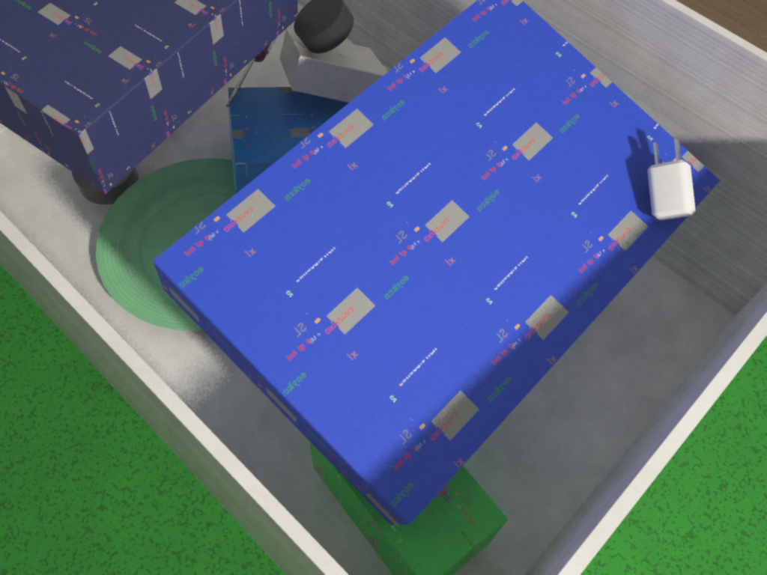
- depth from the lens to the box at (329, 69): 58.7cm.
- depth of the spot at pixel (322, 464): 49.3cm.
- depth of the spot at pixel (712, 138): 52.0cm.
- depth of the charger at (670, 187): 45.9cm.
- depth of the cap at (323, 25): 57.3cm.
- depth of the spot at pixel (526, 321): 44.2cm.
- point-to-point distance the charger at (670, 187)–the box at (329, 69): 27.7cm.
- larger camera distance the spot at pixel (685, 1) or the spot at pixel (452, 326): The spot at pixel (685, 1).
